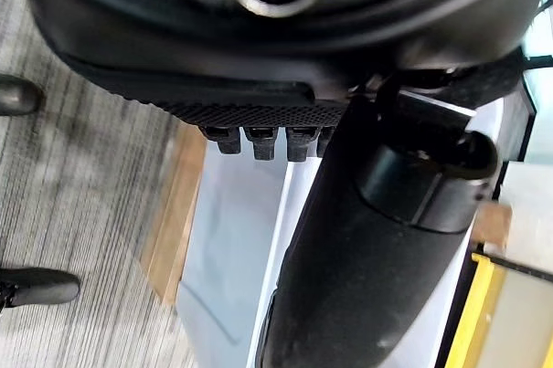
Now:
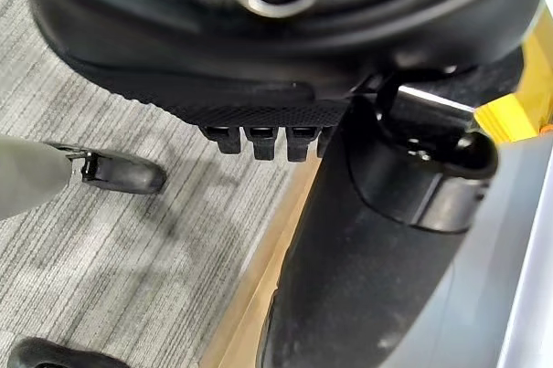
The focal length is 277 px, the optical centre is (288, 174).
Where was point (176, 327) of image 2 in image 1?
[108, 235]
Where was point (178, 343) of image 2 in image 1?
[115, 248]
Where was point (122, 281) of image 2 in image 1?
[34, 204]
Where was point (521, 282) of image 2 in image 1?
hidden
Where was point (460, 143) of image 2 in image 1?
on the gripper
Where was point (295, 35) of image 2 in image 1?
on the gripper
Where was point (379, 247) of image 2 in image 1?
on the gripper
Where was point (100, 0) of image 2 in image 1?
on the gripper
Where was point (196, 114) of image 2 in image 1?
on the gripper
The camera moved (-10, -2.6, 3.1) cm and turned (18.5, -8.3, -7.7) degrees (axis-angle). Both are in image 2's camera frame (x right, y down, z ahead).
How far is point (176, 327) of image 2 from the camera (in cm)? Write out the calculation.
In image 1: (108, 235)
Lens distortion: small
Corrected for the turn = (108, 235) rotated by (-18.5, 8.3, 7.7) degrees = (132, 305)
Parallax in x = 132 − 176 = -44 px
Pixels from centre = 132 − 288 = -156 px
Depth = (focal length × move right − pixels from centre × move ahead) ÷ parallax = (277 × (-10) − (-156) × 3.1) ÷ (-44) = (-2770 − (-483.6)) ÷ (-44) = -2286.4 ÷ (-44) = 52.0 cm
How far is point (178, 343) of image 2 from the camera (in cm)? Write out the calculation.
In image 1: (115, 248)
Lens distortion: small
Corrected for the turn = (115, 248) rotated by (-18.5, 8.3, 7.7) degrees = (134, 321)
Parallax in x = 134 − 178 = -44 px
Pixels from centre = 134 − 288 = -154 px
Depth = (focal length × move right − pixels from centre × move ahead) ÷ parallax = (277 × (-10) − (-154) × 3.1) ÷ (-44) = (-2770 − (-477.4)) ÷ (-44) = -2292.6 ÷ (-44) = 52.1 cm
